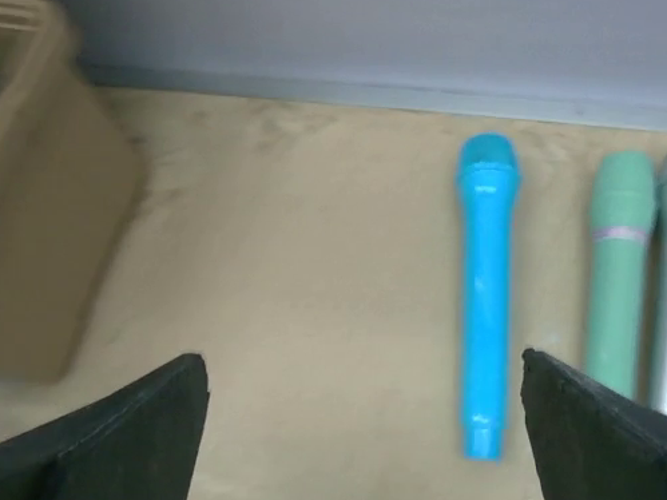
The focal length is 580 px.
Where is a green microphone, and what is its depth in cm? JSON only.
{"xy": [622, 206], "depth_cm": 39.5}
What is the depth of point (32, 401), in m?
0.445
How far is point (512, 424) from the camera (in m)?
0.394
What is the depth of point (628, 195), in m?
0.396
